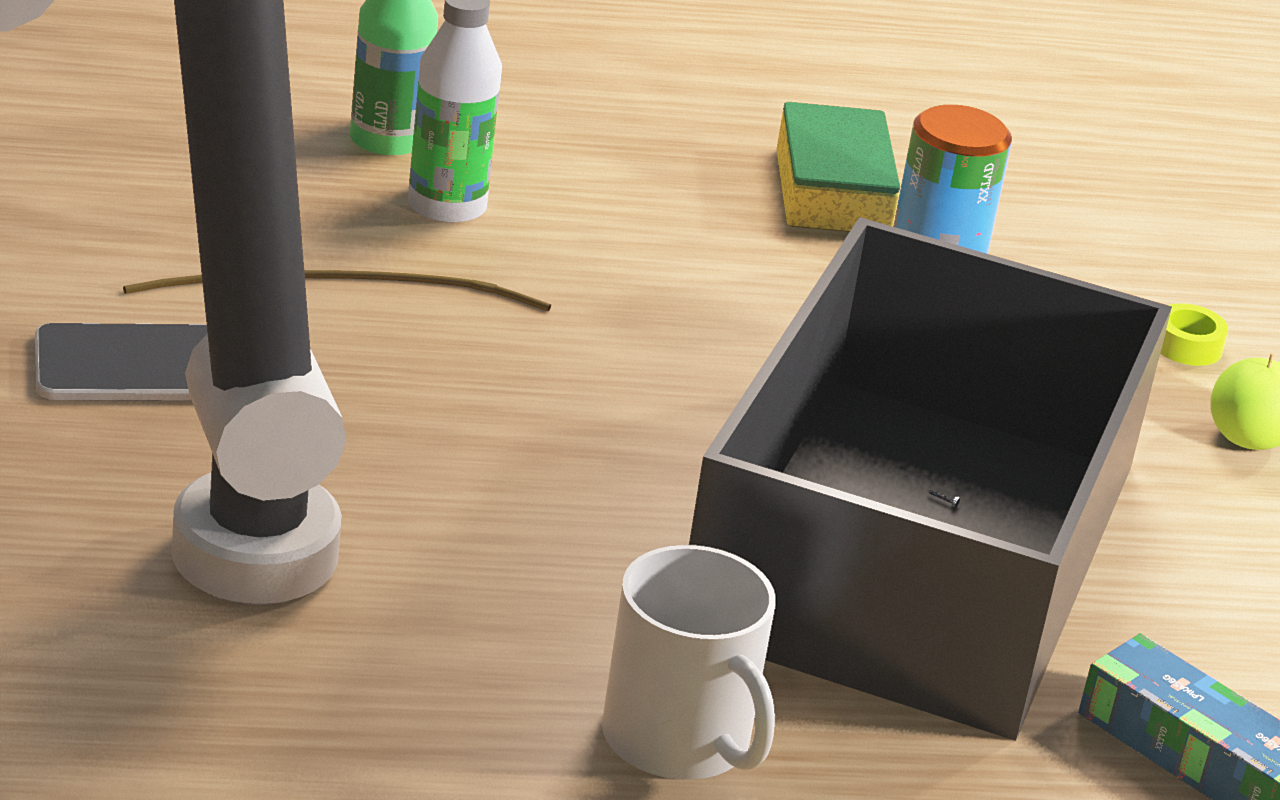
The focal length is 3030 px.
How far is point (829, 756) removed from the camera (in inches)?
64.15

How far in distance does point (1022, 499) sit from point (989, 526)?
0.04 m

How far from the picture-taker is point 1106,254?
83.78 inches

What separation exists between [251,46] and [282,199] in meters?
0.09

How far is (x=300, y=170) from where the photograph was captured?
2088mm

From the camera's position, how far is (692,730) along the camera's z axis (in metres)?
1.58

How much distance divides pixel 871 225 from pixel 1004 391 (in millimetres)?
135

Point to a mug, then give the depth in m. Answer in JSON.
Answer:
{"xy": [689, 678], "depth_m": 1.561}

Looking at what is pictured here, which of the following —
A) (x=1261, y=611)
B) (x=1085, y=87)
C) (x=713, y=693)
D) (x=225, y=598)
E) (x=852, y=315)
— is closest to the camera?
(x=713, y=693)

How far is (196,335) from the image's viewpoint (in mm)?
1884

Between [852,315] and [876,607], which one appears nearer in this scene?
[876,607]

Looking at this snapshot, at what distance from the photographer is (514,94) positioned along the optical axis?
2.22 m

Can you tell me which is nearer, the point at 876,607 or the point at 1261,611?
the point at 876,607

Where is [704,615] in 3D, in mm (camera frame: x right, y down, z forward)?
(35, 116, 1634)

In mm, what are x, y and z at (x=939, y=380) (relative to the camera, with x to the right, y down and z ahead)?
(189, -12, 1912)

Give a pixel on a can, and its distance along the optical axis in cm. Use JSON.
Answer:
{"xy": [954, 175], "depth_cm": 198.2}

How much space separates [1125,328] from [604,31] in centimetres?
62.3

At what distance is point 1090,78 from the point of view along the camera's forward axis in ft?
7.74

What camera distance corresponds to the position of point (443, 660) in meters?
1.66
